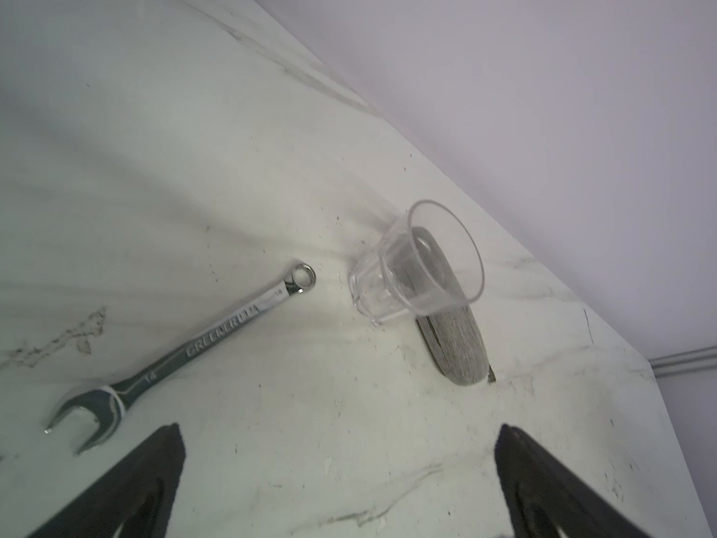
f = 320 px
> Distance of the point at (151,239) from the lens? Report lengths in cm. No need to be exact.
The camera is 21 centimetres from the point at (151,239).
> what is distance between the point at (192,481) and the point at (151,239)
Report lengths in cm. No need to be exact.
14 centimetres
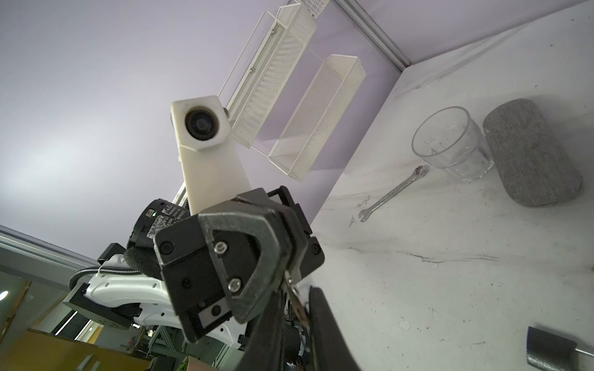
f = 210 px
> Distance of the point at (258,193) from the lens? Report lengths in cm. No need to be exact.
The camera is 13 centimetres from the point at (258,193).
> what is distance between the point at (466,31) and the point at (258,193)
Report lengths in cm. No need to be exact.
65 centimetres
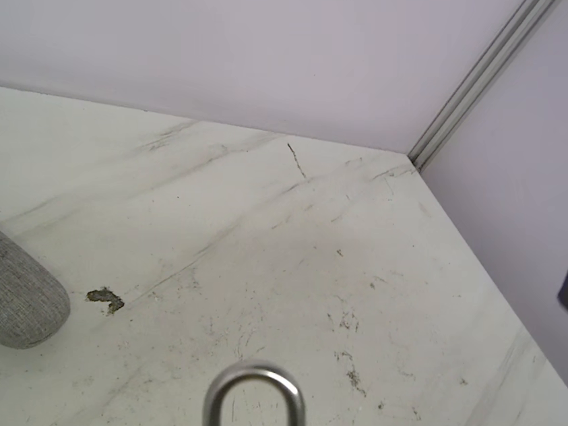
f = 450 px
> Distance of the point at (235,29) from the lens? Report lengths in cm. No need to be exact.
The camera is 60 centimetres from the point at (235,29).
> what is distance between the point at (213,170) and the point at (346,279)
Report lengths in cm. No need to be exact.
21 centimetres
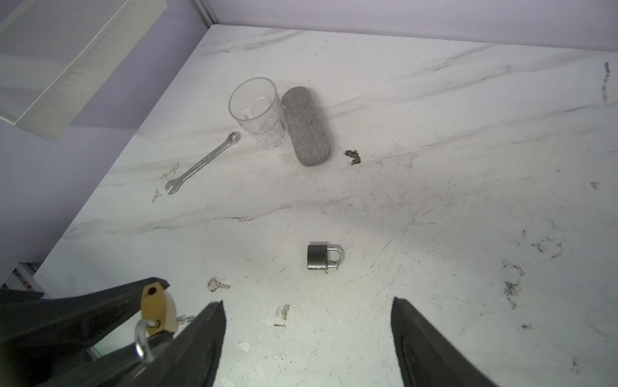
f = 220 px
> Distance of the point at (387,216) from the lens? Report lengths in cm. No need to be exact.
The camera is 32 centimetres from the point at (387,216).
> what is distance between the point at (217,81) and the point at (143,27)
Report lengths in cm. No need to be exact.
16 centimetres
